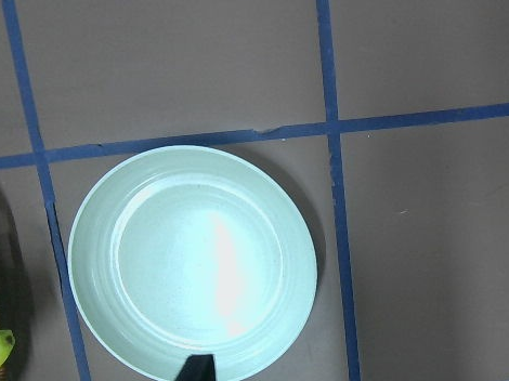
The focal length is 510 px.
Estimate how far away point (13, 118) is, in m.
0.405
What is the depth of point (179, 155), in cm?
39.2
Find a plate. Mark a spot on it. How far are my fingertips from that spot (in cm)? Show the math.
Where the fingertips would meet: at (367, 363), depth ≈ 15.9 cm
Plate: at (191, 255), depth ≈ 42.1 cm
Forward = object depth - fingertip depth = 42.1 - 15.9 = 26.2 cm
Right of the fingertips ≈ -12.8 cm
Down from the fingertips ≈ -2.6 cm
Total distance = sqrt(forward^2 + right^2 + down^2) = sqrt(26.2^2 + (-12.8)^2 + (-2.6)^2) = 29.3 cm
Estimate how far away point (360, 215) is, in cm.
41.8
